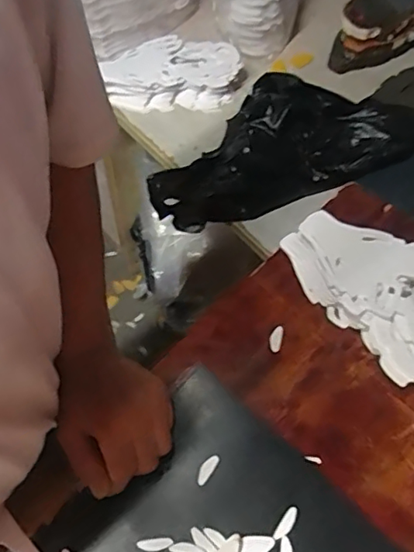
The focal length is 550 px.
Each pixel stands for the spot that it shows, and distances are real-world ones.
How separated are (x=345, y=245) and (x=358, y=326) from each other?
0.091 meters

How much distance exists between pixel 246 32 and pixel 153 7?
0.177 meters

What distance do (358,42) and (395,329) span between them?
64.7 cm

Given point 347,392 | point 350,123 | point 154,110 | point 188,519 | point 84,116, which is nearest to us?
point 84,116

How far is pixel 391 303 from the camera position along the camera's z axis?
565 mm

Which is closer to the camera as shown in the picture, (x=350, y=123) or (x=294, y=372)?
(x=294, y=372)

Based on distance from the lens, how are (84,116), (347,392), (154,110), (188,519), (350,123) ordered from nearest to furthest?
(84,116) < (188,519) < (347,392) < (350,123) < (154,110)

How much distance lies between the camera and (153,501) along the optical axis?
19.65 inches

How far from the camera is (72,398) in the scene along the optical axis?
0.472 metres

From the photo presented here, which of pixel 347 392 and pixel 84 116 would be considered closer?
pixel 84 116

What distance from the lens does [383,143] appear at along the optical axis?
0.837 m

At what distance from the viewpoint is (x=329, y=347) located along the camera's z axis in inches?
22.92

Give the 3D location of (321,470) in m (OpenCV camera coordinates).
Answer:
(0.110, 0.186, 0.513)

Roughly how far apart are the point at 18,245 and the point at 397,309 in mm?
389

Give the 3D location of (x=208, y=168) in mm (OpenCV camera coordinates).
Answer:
(2, -164, 848)

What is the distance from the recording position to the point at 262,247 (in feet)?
2.669

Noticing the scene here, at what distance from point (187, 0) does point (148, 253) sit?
1.754 feet

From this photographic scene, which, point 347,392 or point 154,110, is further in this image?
point 154,110

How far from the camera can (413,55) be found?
3.565 ft

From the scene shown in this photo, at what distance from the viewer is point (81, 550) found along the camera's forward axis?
1.558ft

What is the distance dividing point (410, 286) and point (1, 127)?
45.4 cm

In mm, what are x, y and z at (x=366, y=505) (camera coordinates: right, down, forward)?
(149, 215, 498)

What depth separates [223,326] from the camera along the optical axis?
588 millimetres
